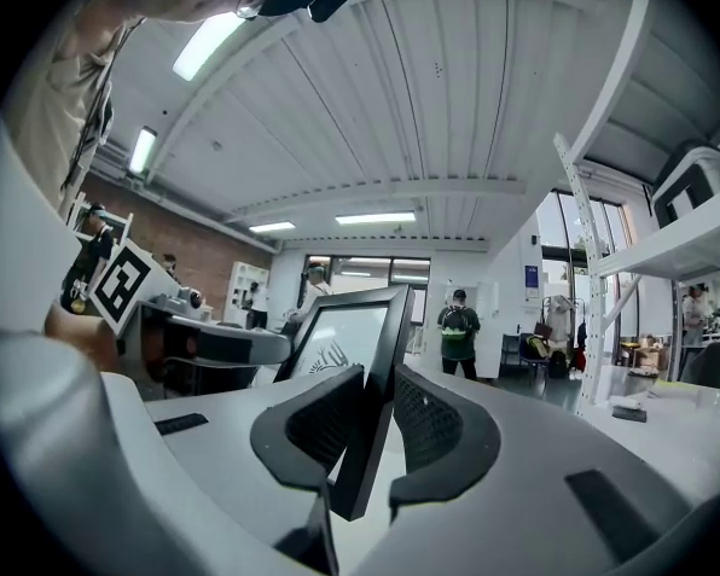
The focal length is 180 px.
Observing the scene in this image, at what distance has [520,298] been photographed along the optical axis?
2880 millimetres

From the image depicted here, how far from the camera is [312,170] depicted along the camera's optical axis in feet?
7.29

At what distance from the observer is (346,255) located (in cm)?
482.2

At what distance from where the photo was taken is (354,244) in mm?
4648

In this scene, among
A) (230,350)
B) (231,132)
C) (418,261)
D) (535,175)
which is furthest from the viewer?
(418,261)

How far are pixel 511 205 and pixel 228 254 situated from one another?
20.142 ft

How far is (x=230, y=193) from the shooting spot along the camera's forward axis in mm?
2972

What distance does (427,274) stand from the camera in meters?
3.97

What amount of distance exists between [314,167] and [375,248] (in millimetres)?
2555

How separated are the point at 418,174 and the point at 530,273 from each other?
313.0 centimetres

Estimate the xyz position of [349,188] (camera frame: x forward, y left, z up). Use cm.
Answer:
(245.9, 16.8, 143.8)

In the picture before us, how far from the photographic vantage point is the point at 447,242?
11.944 ft

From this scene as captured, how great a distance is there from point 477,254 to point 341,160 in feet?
10.54

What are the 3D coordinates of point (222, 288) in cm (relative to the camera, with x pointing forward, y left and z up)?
(423.6, 356.9, -3.1)

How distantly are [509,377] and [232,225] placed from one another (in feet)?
22.83

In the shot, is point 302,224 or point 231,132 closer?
point 231,132

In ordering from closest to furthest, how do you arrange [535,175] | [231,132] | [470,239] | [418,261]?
[535,175] < [231,132] < [470,239] < [418,261]

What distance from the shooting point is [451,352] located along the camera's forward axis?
2.34 meters

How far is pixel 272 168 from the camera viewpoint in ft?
7.31

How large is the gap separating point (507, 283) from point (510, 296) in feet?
0.91

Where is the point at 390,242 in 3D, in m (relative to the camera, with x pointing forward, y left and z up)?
(4.225, -0.728, 1.095)

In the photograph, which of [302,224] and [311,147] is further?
[302,224]

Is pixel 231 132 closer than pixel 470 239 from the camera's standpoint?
Yes
